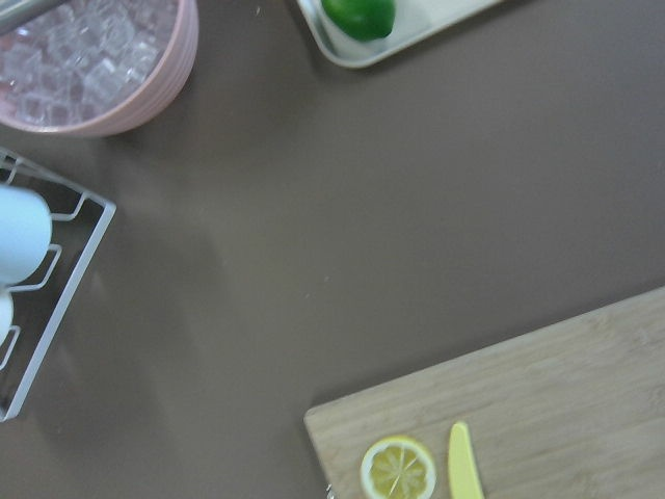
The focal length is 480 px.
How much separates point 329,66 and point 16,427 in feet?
1.419

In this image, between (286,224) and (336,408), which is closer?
(336,408)

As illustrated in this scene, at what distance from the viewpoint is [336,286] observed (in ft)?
1.311

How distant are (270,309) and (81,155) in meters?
0.225

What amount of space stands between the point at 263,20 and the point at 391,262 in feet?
0.768

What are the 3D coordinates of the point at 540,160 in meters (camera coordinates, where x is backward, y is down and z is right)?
(-0.379, -0.072, 0.163)

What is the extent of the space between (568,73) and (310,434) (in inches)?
13.72

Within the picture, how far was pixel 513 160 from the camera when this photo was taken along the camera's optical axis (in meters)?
0.383

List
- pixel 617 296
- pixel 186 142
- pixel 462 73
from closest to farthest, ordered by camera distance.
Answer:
pixel 617 296 → pixel 462 73 → pixel 186 142

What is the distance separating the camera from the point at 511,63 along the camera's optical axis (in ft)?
1.259

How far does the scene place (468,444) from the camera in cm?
36.9

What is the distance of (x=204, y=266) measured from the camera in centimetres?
41.9

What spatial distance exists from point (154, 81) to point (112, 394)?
0.275 metres

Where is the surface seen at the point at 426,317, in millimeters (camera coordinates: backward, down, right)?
(-390, 53, 75)

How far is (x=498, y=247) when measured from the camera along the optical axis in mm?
381

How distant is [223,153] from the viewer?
1.379ft

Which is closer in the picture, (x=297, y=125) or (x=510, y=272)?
(x=510, y=272)

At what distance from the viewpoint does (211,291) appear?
0.418m

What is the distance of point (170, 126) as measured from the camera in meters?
0.429

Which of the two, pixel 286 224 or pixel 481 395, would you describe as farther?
pixel 286 224

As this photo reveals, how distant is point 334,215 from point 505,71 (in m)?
0.179

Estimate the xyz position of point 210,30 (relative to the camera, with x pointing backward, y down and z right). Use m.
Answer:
(-0.419, -0.192, -0.106)

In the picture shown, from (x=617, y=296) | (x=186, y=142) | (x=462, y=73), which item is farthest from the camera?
(x=186, y=142)
